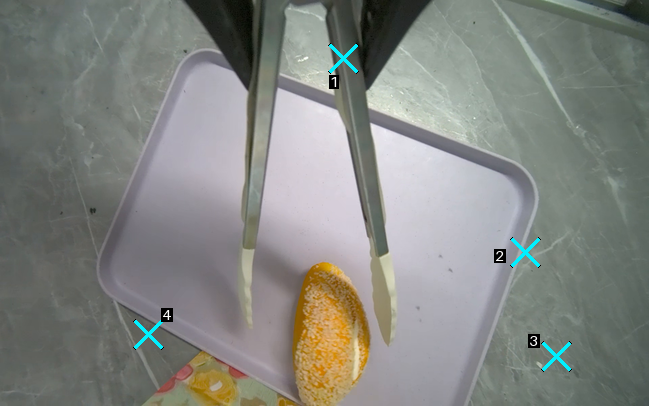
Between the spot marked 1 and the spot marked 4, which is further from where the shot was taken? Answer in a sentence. The spot marked 4 lies farther out.
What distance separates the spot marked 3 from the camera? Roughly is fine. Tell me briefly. Looks like 21 centimeters.
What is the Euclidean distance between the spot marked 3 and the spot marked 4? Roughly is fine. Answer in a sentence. I'd say 40 centimeters.
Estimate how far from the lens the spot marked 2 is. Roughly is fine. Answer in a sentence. That's 21 centimeters.
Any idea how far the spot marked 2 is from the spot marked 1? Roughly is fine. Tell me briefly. Straight line: 25 centimeters.
